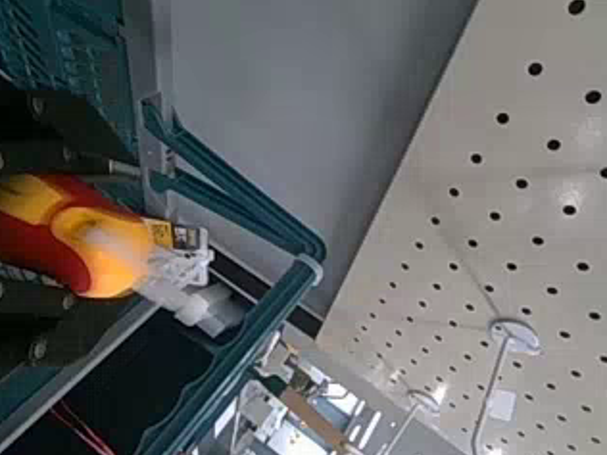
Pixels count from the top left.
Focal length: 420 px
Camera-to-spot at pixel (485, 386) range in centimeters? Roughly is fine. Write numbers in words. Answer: Thirty-seven centimetres.
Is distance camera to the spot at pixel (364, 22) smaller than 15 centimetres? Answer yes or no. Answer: No.
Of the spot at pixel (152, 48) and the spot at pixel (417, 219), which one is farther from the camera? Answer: The spot at pixel (417, 219).
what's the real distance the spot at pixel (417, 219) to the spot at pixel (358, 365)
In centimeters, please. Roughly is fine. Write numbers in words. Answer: Twenty-five centimetres.
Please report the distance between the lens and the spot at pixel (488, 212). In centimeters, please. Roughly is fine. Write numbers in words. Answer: Twenty-six centimetres.
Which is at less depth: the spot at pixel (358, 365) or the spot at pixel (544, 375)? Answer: The spot at pixel (544, 375).
